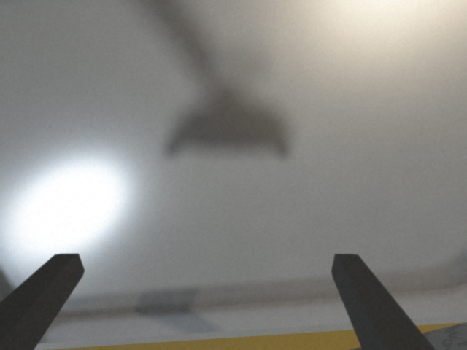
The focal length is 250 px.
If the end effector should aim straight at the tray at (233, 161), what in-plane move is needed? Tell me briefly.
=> 8 mm right and 11 mm up, roughly.
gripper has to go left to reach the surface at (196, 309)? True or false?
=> true
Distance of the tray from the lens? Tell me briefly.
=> Its depth is about 127 mm.
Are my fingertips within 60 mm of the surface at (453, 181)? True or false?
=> false
